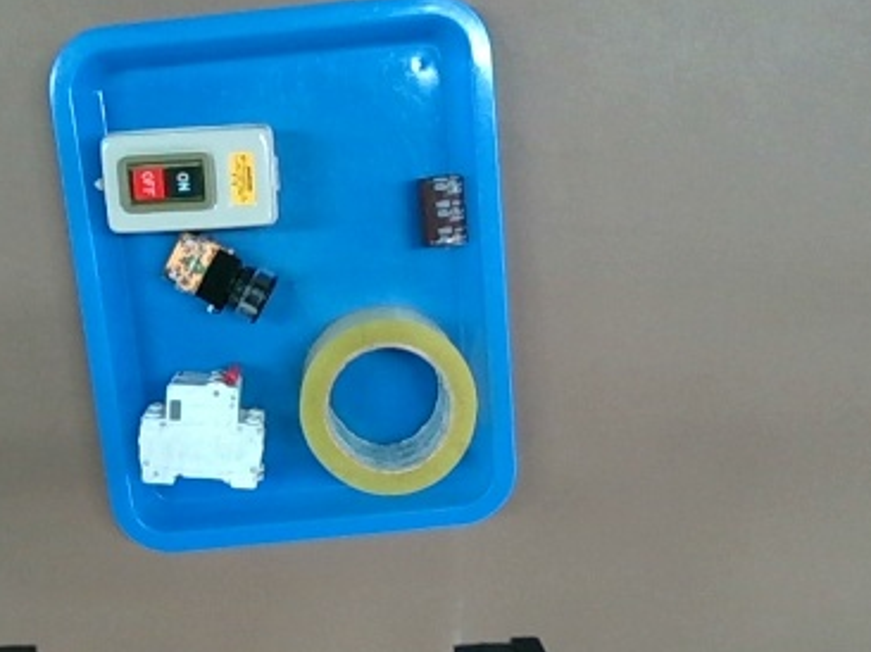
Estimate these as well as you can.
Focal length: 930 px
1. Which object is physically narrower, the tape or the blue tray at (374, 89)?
the tape
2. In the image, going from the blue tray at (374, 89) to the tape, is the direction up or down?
down
